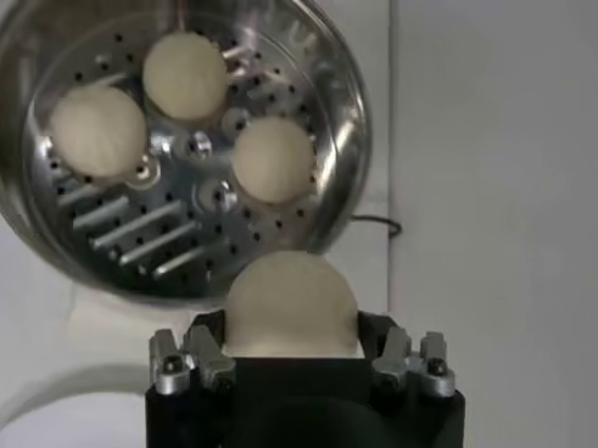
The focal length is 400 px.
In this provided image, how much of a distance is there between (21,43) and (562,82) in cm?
77.5

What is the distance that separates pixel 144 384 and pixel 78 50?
0.35 meters

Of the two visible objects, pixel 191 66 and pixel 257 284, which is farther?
pixel 191 66

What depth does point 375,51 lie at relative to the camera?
2.037ft

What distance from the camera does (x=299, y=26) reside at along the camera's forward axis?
351mm

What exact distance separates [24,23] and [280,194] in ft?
0.78

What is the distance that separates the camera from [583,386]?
588 millimetres

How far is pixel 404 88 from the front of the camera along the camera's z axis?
24.05 inches

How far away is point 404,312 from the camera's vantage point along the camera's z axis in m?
0.54

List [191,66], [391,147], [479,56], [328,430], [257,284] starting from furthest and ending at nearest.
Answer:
[479,56]
[391,147]
[191,66]
[257,284]
[328,430]

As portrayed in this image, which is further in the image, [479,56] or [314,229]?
[479,56]

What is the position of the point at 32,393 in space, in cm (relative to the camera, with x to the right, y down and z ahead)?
(-29.0, 18.4, 41.0)

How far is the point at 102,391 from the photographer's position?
1.399ft

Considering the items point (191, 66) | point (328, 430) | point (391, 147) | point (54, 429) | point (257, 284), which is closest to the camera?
point (328, 430)

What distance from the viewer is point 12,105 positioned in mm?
303

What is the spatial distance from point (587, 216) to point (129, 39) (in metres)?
0.69

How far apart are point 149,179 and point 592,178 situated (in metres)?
0.69

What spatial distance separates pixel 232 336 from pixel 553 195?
0.62 metres

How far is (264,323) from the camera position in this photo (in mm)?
208

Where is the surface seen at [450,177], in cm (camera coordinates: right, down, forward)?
(22.2, -6.9, 60.4)

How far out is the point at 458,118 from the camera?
2.071 feet

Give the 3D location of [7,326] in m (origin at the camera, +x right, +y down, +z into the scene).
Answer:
(-0.323, 0.114, 0.417)

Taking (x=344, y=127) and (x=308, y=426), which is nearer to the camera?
(x=308, y=426)
